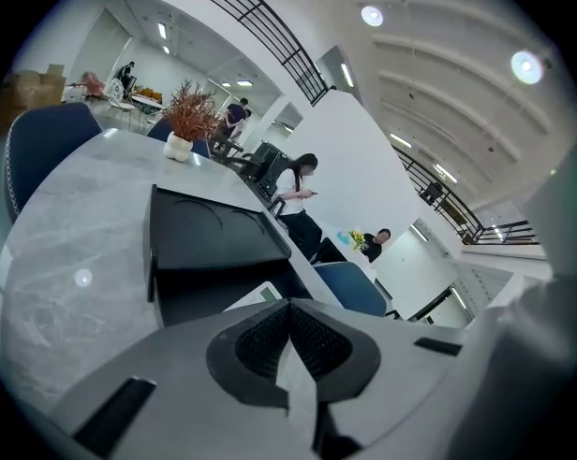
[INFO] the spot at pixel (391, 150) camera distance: 7.0 ft
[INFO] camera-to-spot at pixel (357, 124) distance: 7.9 ft
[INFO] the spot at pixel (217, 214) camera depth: 0.8 ft
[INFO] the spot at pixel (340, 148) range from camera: 8.5 ft
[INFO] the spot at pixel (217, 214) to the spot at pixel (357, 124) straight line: 11.4 ft
